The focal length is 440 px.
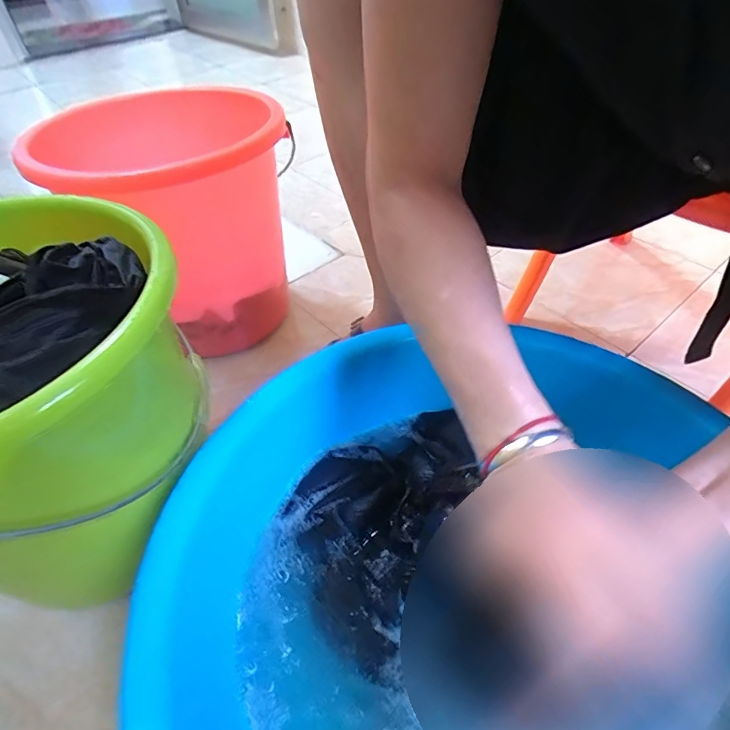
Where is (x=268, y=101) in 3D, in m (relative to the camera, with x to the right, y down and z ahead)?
(-0.130, -0.355, 0.600)

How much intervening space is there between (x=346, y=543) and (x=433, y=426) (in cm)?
15.6

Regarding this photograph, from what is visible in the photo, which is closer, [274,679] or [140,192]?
[274,679]

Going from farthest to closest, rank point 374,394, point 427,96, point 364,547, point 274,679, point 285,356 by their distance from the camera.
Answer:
point 285,356, point 374,394, point 364,547, point 274,679, point 427,96

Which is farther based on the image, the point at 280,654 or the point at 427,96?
the point at 280,654

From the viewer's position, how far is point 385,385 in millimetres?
480

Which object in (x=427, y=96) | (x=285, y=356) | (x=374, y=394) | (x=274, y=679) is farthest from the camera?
(x=285, y=356)

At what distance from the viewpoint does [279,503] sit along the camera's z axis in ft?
1.469

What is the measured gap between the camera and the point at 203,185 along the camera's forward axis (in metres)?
0.469

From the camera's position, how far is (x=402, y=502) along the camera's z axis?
0.443 metres

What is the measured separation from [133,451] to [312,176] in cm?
89.6

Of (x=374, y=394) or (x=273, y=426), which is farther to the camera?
(x=374, y=394)

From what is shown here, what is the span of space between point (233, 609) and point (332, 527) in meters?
0.110

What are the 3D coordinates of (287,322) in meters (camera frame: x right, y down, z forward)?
(-0.130, -0.071, 0.744)

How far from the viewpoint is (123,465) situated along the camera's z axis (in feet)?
1.103

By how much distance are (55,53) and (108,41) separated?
14.76 inches

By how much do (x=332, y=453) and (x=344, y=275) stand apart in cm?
44.3

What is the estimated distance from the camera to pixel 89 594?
40.9cm

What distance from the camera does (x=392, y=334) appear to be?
0.469 m

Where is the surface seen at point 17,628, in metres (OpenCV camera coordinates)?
(-0.349, 0.265, 0.438)

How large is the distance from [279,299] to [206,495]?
396 mm

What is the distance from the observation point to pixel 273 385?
42.8 cm

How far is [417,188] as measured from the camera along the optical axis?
1.008ft
